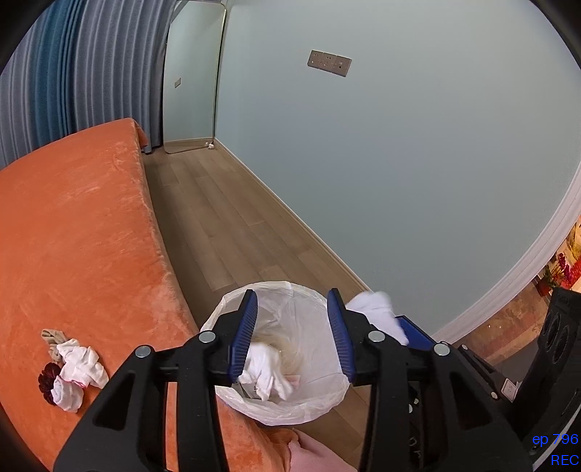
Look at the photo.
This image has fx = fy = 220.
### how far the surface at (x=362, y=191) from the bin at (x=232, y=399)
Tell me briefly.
Roughly 35.1 inches in a straight line.

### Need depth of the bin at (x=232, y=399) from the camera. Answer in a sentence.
I'd say 9.2 inches.

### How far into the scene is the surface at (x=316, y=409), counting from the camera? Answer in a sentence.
It's 9.8 inches away.

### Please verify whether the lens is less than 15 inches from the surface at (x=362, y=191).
nope

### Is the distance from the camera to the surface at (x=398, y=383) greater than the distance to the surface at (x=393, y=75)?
nope

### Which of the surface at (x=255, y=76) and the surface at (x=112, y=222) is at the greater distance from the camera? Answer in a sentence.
The surface at (x=255, y=76) is deeper.

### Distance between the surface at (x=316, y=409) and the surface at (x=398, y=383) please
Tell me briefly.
Around 11.1 inches.

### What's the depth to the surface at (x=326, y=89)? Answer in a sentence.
It's about 34.0 inches away.

